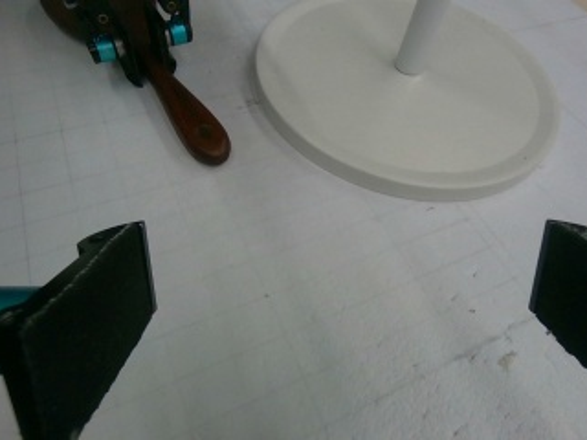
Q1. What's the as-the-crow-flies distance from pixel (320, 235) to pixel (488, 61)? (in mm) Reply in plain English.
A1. A straight line from pixel (320, 235) to pixel (488, 61) would be 192 mm long.

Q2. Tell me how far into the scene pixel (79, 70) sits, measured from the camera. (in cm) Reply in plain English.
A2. From where the picture was taken, pixel (79, 70) is about 25.5 cm away.

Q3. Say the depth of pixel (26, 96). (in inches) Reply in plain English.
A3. The z-distance from the camera to pixel (26, 96) is 9.4 in.

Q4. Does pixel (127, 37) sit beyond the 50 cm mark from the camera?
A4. Nope

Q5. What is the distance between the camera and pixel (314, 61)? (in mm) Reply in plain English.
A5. Looking through the camera, pixel (314, 61) is about 265 mm away.

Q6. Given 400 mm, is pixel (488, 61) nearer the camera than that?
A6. Yep

